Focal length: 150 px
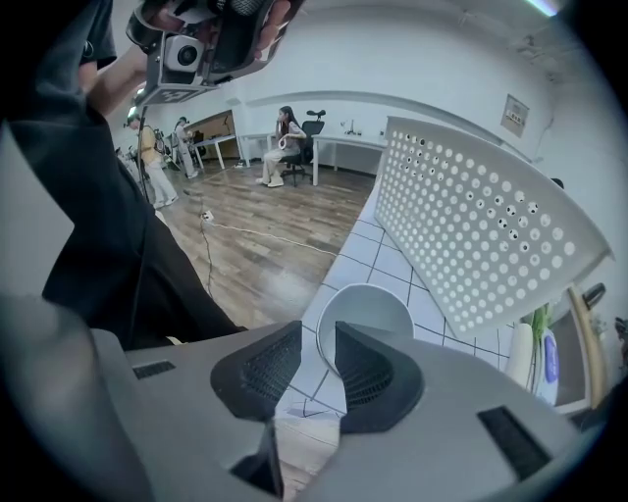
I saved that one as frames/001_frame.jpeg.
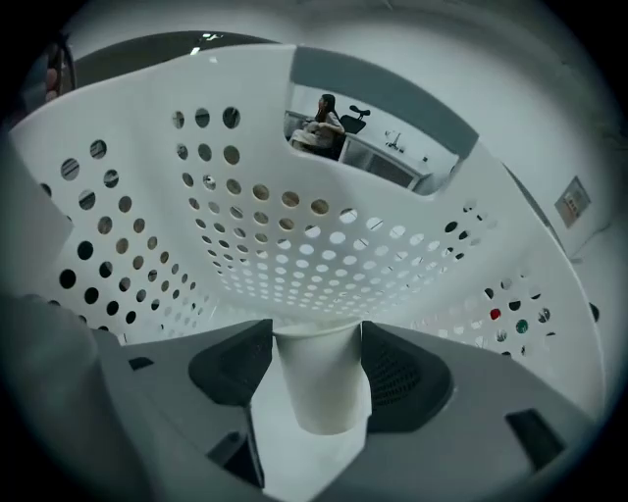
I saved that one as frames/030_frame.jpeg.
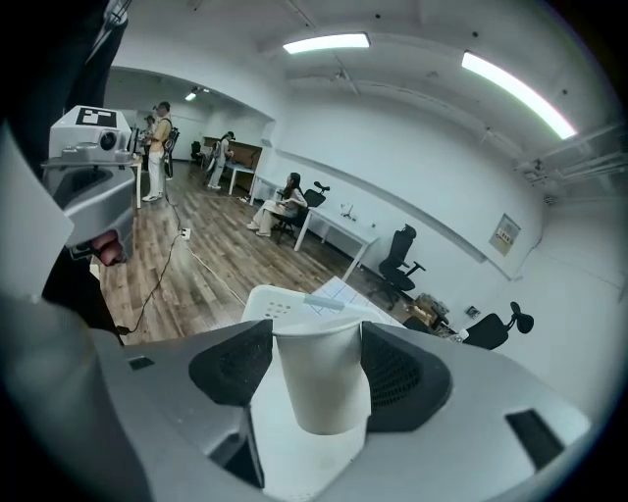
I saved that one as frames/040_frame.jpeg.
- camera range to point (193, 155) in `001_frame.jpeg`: 3.19 m
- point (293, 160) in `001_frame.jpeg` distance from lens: 2.03 m
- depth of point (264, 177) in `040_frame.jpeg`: 2.94 m
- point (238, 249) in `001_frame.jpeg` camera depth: 1.31 m
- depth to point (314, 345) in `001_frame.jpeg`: 0.17 m
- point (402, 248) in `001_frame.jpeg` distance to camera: 0.26 m
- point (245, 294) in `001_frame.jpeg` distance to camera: 1.01 m
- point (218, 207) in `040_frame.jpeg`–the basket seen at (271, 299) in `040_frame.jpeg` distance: 3.17 m
